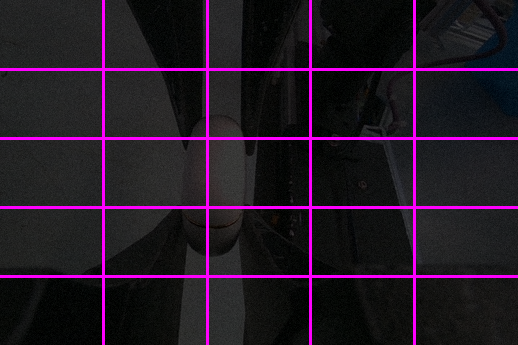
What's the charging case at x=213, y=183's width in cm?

2.2cm

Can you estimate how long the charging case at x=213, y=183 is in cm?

Looks like 5.3cm.

